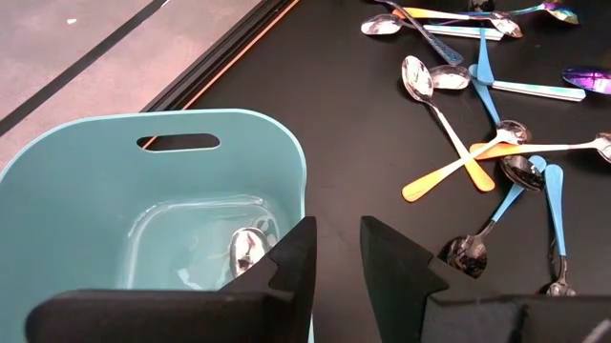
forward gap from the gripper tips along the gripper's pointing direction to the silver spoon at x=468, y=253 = 13.9 cm
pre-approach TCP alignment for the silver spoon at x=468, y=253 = right 13.3 cm, down 10.6 cm
